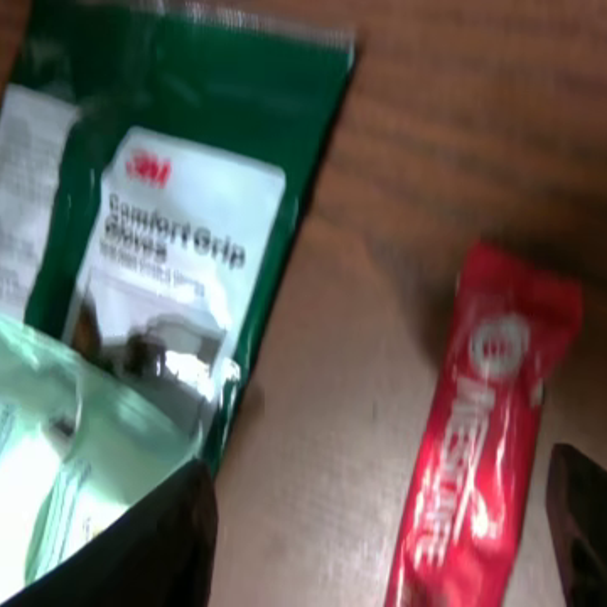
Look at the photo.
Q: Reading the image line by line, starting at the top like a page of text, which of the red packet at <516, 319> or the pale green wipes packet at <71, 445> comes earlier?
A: The red packet.
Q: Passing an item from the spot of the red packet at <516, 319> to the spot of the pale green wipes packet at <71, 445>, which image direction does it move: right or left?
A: Left.
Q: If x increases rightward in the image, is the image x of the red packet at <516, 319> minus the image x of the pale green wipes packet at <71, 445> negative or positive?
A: Positive.
